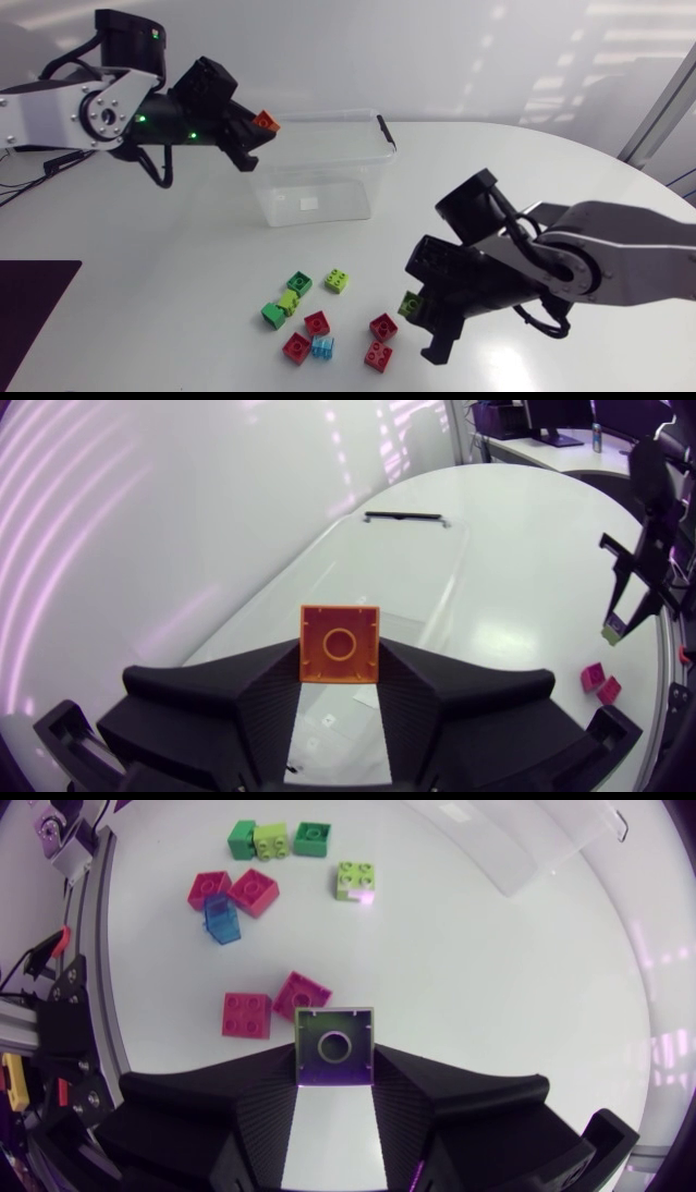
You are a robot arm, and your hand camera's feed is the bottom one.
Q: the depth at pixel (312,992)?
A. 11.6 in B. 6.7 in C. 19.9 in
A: B
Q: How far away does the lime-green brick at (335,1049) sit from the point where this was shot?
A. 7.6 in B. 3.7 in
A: B
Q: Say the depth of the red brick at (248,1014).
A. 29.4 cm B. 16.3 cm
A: B
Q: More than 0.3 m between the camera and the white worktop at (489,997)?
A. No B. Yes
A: A
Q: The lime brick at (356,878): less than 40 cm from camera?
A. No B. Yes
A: B
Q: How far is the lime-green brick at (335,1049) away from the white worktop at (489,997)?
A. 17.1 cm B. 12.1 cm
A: A
